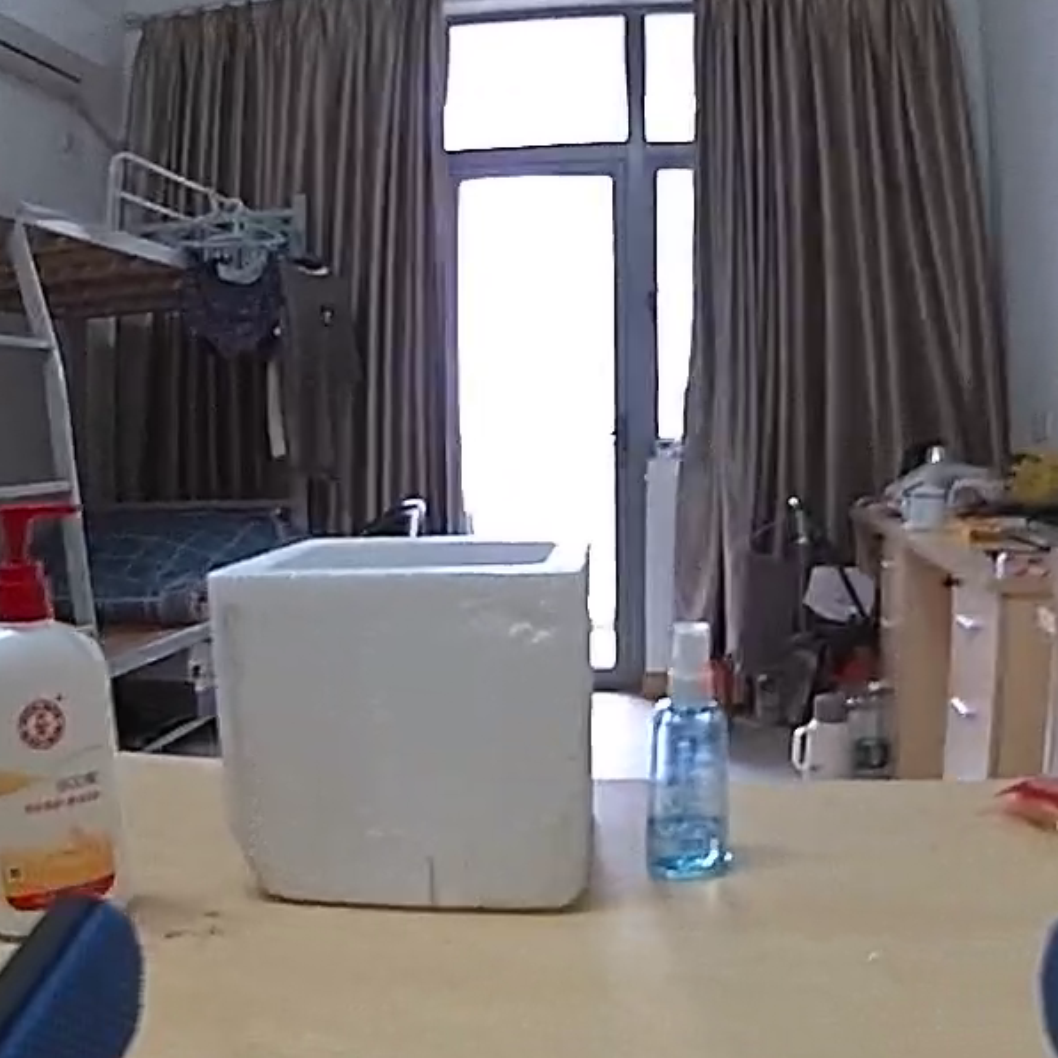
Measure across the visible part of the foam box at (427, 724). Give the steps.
Real size ≈ 17.3 cm
Opposite edges: (217, 724), (590, 724)
Apparent size = 590 - 217 = 373 px
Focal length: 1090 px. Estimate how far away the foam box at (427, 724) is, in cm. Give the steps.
Distance = focal length · real size / apparent size = 1090 · 17.3 / 373 = 50.6 cm
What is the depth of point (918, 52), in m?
3.478
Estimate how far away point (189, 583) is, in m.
3.116
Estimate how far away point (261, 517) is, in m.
3.732
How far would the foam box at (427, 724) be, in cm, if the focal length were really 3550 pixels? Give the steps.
Distance = focal length · real size / apparent size = 3550 · 17.3 / 373 = 164.7 cm
